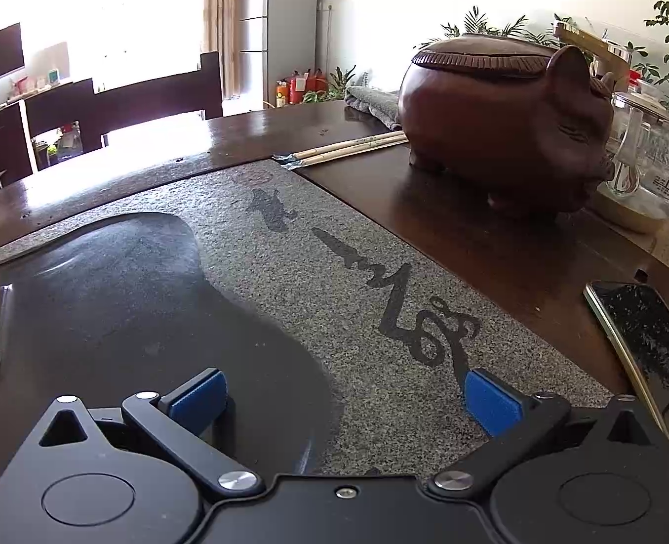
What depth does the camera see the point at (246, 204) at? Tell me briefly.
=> The depth is 286 millimetres.
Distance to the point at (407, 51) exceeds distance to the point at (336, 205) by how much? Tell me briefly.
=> 2003 millimetres, approximately.
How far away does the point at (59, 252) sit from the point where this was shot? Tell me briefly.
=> About 231 millimetres from the camera.
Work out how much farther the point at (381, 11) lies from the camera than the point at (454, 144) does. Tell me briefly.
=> Approximately 2020 millimetres.
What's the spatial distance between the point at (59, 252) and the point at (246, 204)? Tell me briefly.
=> approx 160 millimetres
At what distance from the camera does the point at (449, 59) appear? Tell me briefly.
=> Roughly 262 millimetres.
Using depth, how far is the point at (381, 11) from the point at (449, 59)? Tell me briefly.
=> Somewhere around 2755 millimetres.
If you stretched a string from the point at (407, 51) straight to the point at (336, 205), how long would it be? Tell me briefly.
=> My estimate is 2582 millimetres.
